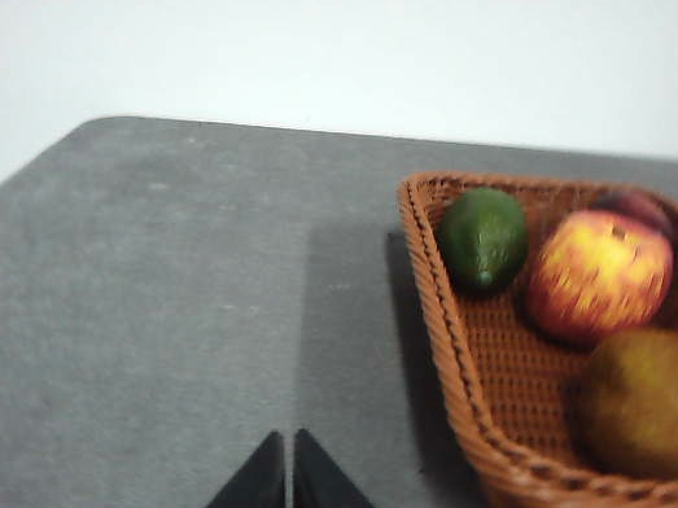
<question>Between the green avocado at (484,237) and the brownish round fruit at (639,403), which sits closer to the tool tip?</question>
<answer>The brownish round fruit</answer>
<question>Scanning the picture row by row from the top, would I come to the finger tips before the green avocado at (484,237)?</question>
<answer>No</answer>
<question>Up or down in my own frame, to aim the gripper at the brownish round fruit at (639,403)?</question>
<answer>Down</answer>
